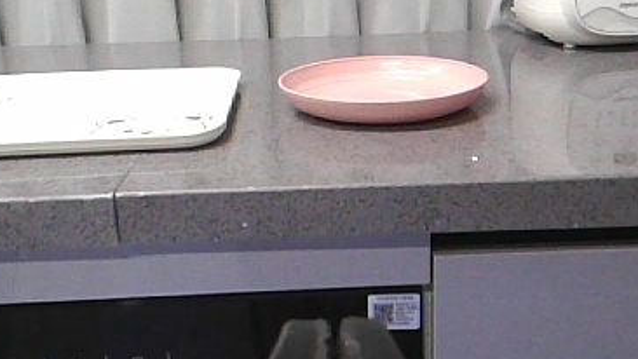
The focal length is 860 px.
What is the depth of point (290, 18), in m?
1.218
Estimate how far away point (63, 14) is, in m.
1.199
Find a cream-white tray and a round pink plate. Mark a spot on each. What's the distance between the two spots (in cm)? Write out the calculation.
Cream-white tray: at (44, 100), depth ~ 86.2 cm
Round pink plate: at (368, 81), depth ~ 87.3 cm
Gap in the image plane ~ 32.3 cm
Depth gap = 87.3 - 86.2 = 1.1 cm
Total distance = sqrt(gap in the image plane**2 + depth gap**2) = sqrt(32.3**2 + 1.1**2) = 32.3 cm
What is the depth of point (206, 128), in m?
0.731
